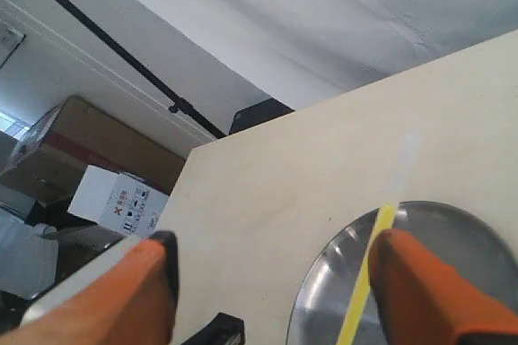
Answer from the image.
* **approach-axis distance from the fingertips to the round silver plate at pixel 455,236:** 26.6 centimeters
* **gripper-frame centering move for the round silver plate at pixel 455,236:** right 17.0 centimeters / down 15.9 centimeters
